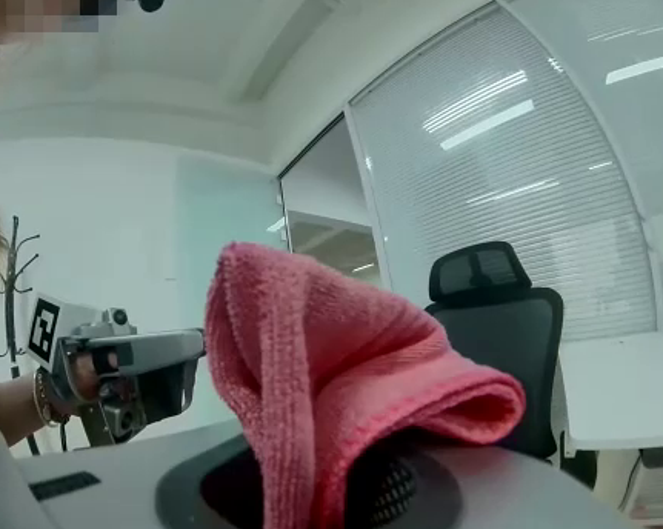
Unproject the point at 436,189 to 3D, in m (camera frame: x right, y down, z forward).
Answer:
(0.485, -0.354, 1.036)

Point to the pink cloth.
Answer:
(319,395)

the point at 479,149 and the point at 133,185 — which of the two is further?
the point at 133,185

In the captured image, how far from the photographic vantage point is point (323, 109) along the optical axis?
5.233 feet

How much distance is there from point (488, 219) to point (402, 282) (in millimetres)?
485

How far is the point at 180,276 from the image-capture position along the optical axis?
1.347m

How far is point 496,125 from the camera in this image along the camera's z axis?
824mm

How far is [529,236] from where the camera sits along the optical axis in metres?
0.740

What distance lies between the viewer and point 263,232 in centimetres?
185.8

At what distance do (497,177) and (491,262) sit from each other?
0.407 metres

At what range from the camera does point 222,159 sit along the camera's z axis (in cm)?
184.3

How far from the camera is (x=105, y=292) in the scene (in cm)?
103.4

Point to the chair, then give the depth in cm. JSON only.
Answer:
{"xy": [502, 331], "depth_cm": 70.1}

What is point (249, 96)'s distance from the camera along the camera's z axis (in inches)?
88.43

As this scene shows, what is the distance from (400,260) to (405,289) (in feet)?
0.486

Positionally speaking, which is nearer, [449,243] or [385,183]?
[449,243]

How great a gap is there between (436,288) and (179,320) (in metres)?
1.431

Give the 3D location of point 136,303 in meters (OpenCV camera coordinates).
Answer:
(-1.178, 0.204, 1.126)

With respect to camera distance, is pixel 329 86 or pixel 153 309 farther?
pixel 329 86
